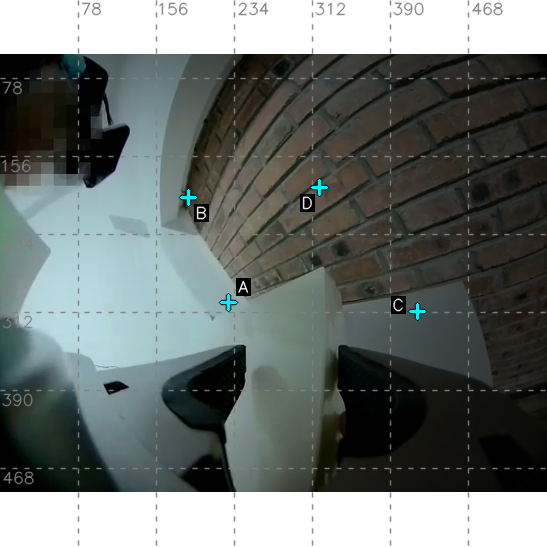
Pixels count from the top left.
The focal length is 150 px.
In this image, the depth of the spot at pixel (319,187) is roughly 28.0 centimeters.
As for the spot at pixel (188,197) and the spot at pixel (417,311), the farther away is the spot at pixel (188,197).
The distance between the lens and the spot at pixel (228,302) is 77.9 centimeters.
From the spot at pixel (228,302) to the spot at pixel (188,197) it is 58.6 centimeters.
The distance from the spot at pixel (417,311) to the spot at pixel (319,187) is 33.1 centimeters.
